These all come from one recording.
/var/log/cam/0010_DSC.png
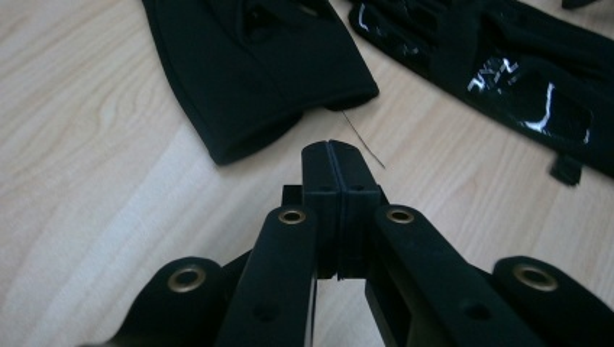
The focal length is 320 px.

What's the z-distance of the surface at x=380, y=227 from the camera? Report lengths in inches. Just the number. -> 3
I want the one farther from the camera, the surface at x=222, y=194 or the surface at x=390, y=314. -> surface at x=222, y=194
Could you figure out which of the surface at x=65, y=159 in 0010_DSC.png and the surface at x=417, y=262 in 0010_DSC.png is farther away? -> surface at x=65, y=159 in 0010_DSC.png
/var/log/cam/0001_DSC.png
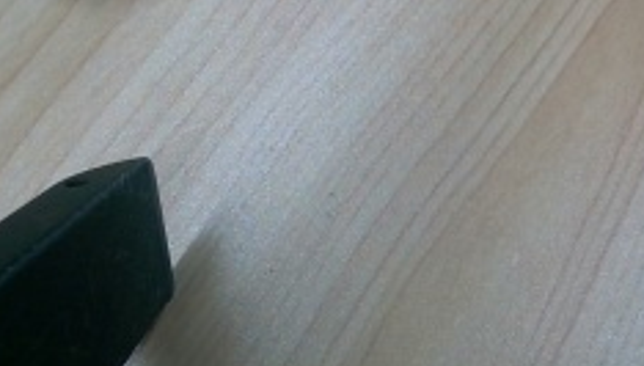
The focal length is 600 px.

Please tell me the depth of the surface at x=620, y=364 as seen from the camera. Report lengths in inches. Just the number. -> 3
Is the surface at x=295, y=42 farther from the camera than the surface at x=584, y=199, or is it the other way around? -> surface at x=295, y=42
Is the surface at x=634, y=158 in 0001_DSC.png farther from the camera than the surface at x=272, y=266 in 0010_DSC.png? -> yes
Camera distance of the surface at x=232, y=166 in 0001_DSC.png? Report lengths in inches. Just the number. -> 4
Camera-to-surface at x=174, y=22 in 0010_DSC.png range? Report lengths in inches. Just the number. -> 6
